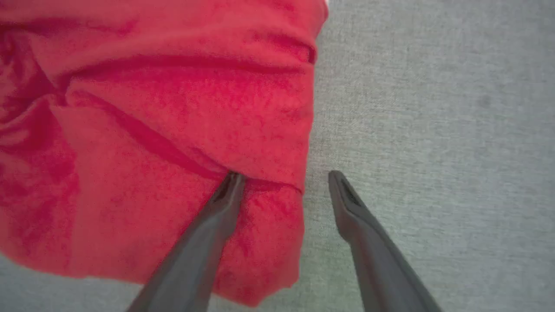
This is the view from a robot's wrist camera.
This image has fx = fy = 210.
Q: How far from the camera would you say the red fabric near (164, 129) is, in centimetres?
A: 10.6 centimetres.
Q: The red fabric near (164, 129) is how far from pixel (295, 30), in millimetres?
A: About 80 millimetres apart.
